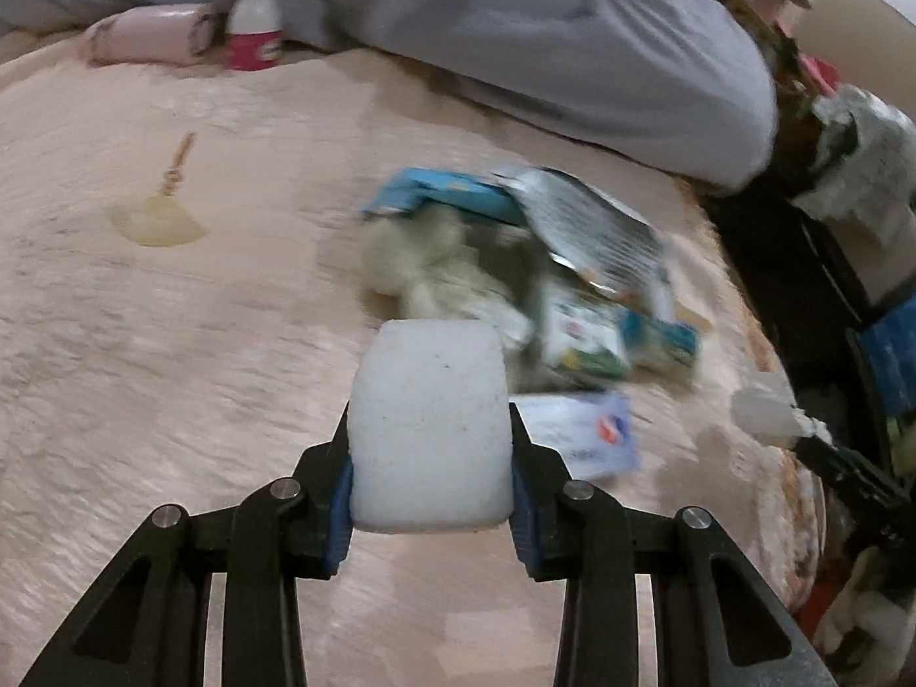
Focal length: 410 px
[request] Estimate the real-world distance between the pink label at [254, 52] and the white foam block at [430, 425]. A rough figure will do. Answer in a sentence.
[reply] The 3D distance between the pink label at [254, 52] and the white foam block at [430, 425] comes to 0.35 meters.
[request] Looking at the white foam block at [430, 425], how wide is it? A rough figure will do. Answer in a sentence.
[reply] To fit around the white foam block at [430, 425], the fingers should spread 0.04 meters.
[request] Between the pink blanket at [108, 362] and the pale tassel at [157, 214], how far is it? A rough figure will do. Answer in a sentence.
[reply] In the real scene, the pale tassel at [157, 214] and the pink blanket at [108, 362] are separated by 0.10 meters, point to point.
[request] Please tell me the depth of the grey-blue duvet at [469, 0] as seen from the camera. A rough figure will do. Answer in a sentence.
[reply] The depth at the grey-blue duvet at [469, 0] is 0.25 meters.
